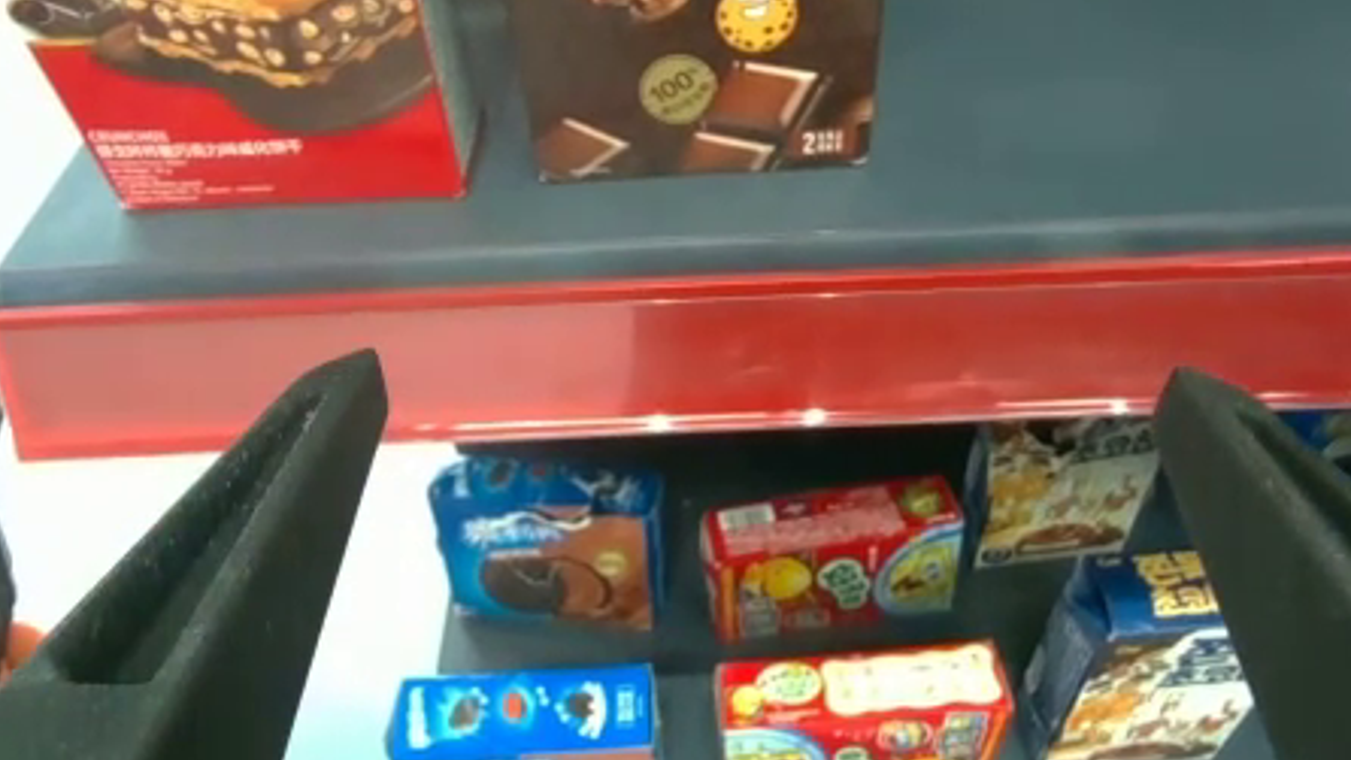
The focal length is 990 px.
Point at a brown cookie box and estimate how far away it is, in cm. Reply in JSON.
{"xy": [692, 16], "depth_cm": 22.5}
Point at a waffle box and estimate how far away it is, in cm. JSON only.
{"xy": [255, 31], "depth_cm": 22.4}
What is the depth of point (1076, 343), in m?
0.242
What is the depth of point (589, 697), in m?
0.496
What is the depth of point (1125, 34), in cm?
30.0
